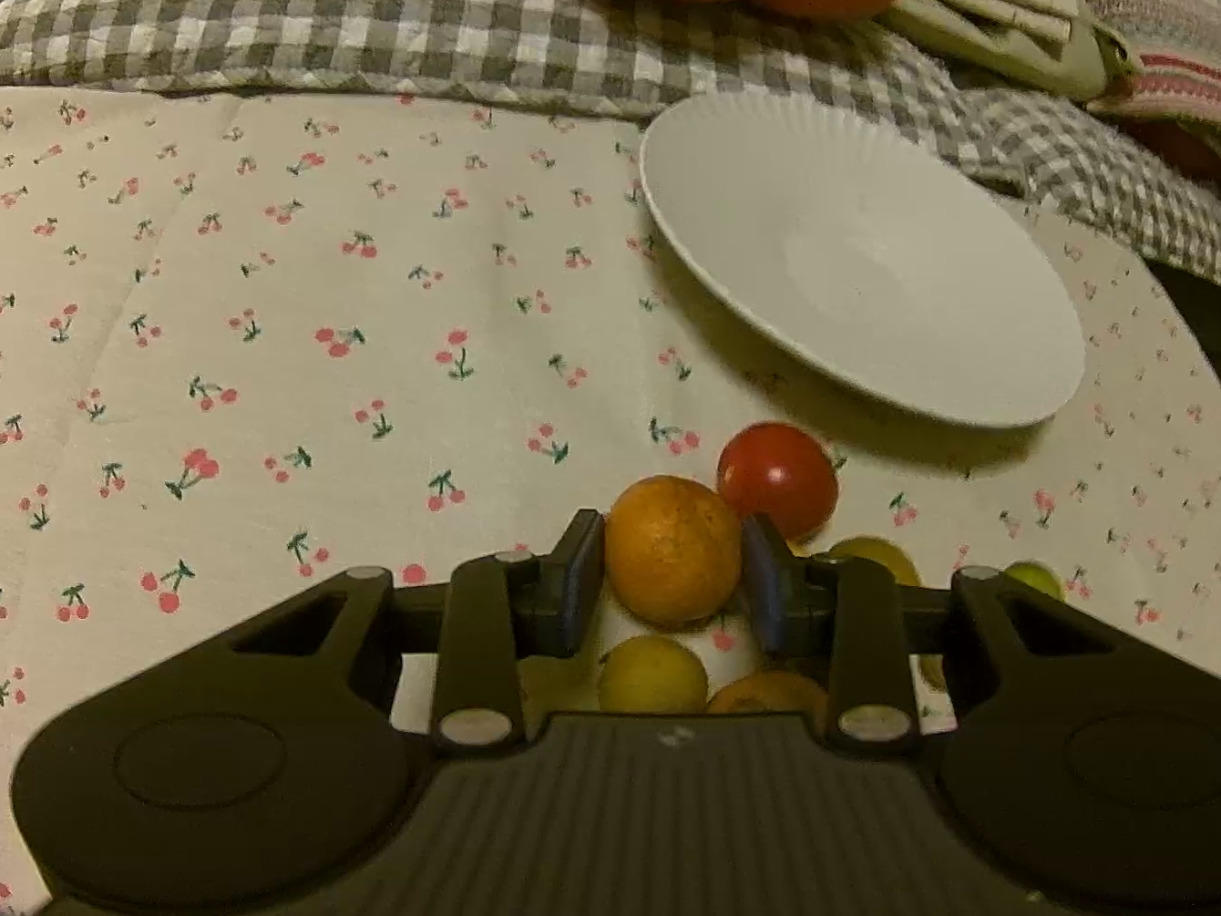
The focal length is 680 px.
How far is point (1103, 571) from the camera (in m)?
0.233
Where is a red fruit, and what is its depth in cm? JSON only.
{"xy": [776, 472], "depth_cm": 19.0}
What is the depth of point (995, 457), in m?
0.258
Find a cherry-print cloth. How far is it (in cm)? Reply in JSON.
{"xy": [261, 344], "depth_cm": 19.2}
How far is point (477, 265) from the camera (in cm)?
23.9
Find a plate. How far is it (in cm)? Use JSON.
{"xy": [822, 225], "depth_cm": 32.4}
